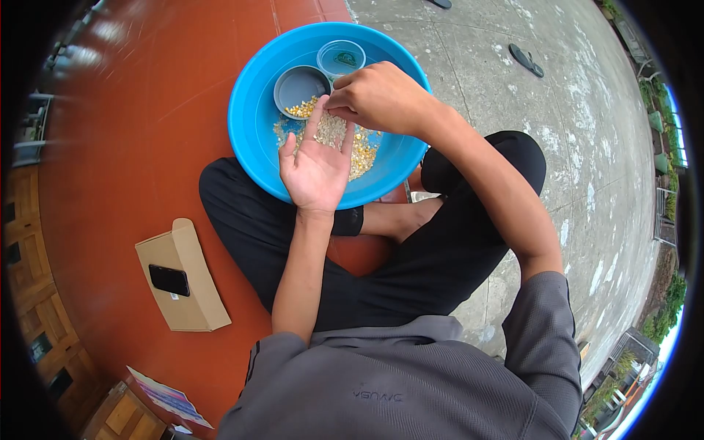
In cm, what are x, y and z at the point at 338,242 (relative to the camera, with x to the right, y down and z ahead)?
(-2.6, 4.4, 55.2)

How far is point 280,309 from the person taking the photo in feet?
1.208

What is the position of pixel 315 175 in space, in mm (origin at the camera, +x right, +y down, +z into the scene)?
(-52, -75, 331)

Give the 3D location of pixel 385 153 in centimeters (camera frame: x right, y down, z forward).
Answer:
(7.9, -15.7, 47.1)

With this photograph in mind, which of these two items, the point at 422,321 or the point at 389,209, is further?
the point at 389,209

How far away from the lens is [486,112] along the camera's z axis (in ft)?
2.432

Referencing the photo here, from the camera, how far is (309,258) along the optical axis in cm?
35.6

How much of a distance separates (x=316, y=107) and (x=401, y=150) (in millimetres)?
197

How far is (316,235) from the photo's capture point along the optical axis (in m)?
0.351

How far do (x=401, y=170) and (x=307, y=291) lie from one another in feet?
0.876

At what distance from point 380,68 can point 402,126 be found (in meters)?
0.075

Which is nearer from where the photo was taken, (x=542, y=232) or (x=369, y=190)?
(x=542, y=232)

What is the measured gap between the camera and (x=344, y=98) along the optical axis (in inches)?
8.77

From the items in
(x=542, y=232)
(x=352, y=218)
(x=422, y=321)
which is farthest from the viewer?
(x=352, y=218)

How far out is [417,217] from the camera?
48.2 cm

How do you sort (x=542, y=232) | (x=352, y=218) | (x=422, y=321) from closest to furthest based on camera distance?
(x=542, y=232), (x=422, y=321), (x=352, y=218)

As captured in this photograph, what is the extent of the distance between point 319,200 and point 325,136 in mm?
97

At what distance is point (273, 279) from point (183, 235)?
28.4 cm

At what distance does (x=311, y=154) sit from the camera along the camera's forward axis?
32.7 cm

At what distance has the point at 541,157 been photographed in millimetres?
254

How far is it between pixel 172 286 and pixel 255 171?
0.426 m

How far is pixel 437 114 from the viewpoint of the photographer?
0.223 m
